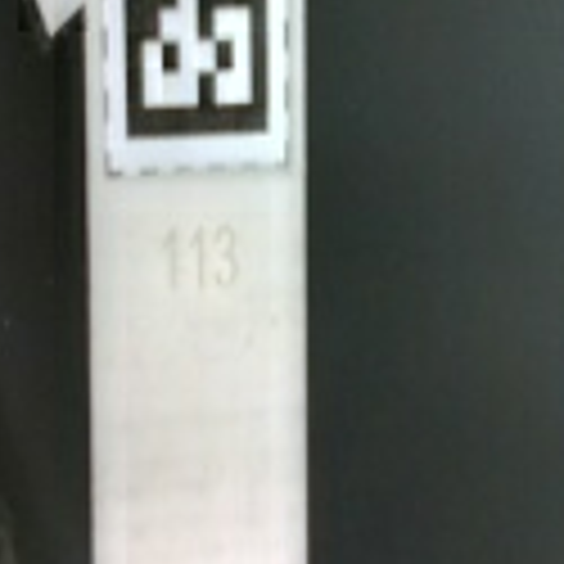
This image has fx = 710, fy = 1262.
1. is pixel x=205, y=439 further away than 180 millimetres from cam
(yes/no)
No
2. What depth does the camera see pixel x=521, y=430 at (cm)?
14.1 centimetres
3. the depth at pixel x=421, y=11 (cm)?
13.2 centimetres
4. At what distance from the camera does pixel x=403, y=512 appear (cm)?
14.0 centimetres
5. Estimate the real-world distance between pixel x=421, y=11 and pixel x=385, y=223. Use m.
0.023 metres
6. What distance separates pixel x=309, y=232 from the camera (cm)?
13.3 centimetres
